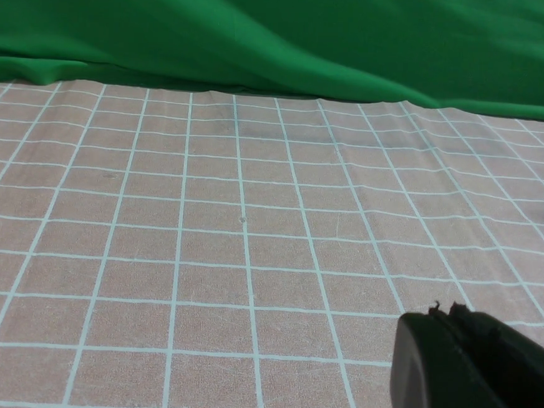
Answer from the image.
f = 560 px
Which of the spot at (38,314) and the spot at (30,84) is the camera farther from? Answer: The spot at (30,84).
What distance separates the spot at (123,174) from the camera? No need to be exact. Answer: 18 inches.
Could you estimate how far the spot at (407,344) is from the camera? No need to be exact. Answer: 4 inches.
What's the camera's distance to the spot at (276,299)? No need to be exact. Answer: 14 inches.
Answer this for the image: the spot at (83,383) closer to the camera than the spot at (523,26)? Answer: Yes.
